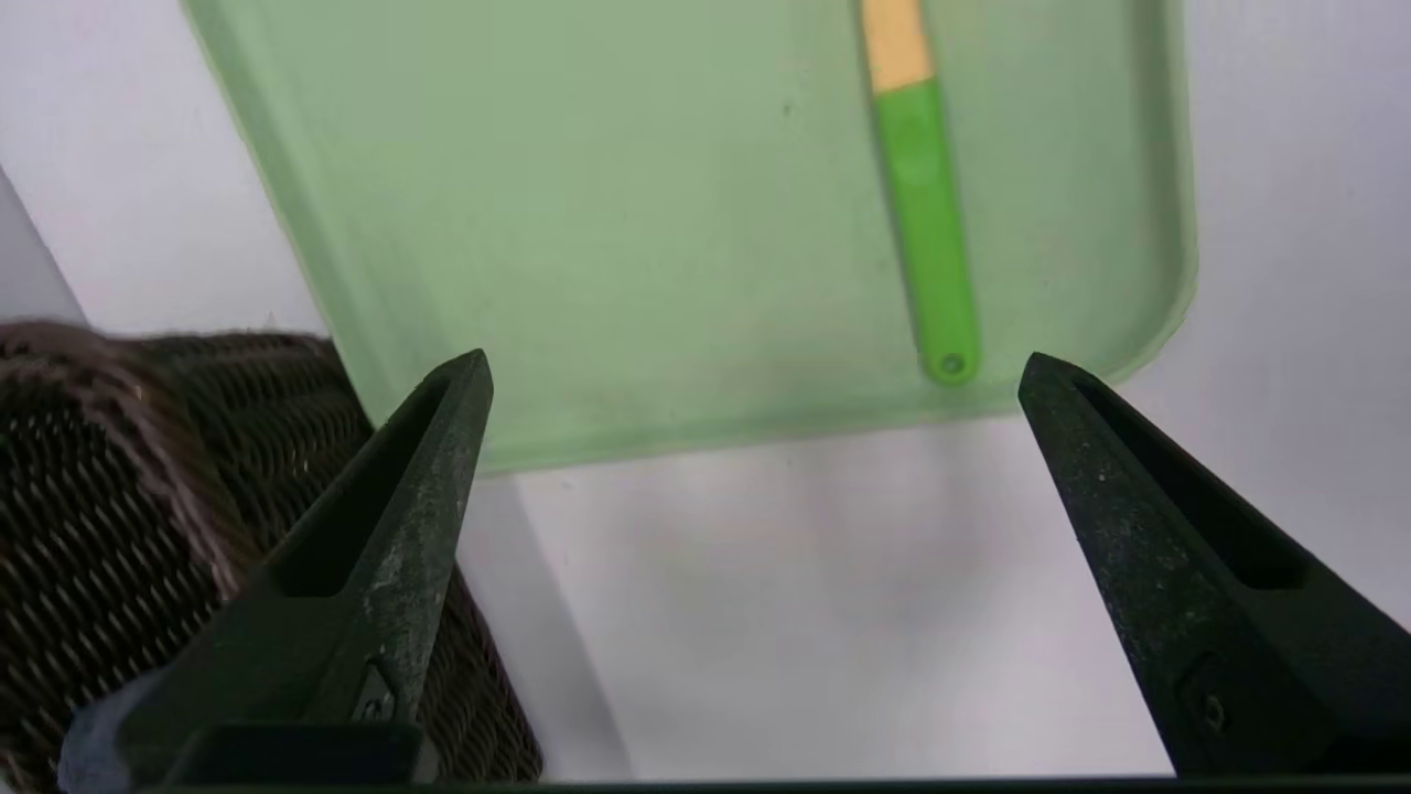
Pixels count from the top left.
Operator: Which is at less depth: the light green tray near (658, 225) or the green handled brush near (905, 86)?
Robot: green handled brush
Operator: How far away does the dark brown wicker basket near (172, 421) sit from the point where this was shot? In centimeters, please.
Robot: 18.0
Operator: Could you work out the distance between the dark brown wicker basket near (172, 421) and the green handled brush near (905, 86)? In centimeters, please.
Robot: 19.9
